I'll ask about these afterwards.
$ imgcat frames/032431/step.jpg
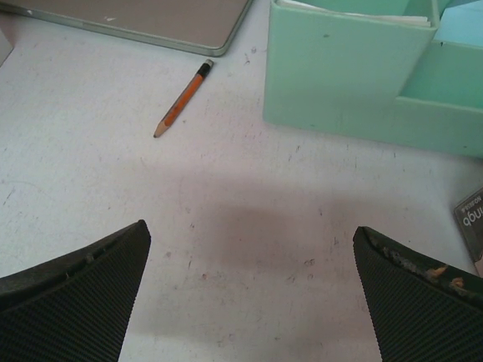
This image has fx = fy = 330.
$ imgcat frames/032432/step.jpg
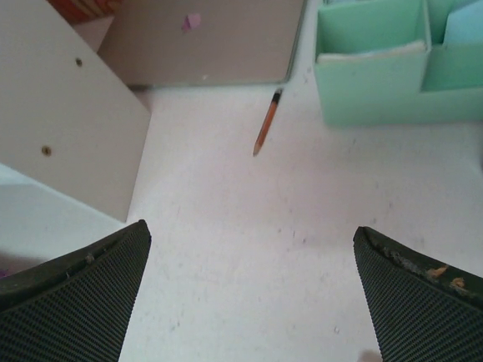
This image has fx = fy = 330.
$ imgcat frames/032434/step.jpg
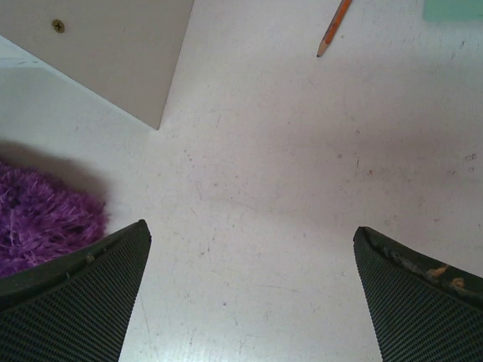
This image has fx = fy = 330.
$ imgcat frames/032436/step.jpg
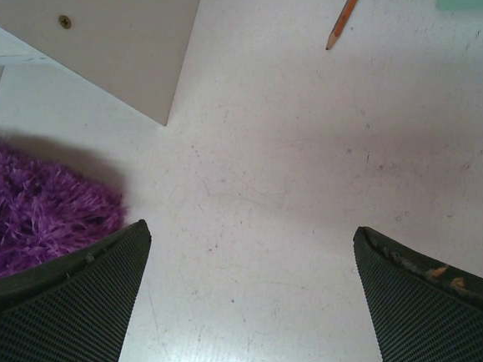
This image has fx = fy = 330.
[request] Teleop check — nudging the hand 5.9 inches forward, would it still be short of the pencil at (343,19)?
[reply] Yes
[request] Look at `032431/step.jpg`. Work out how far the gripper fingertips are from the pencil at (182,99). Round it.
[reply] Approx. 6 inches
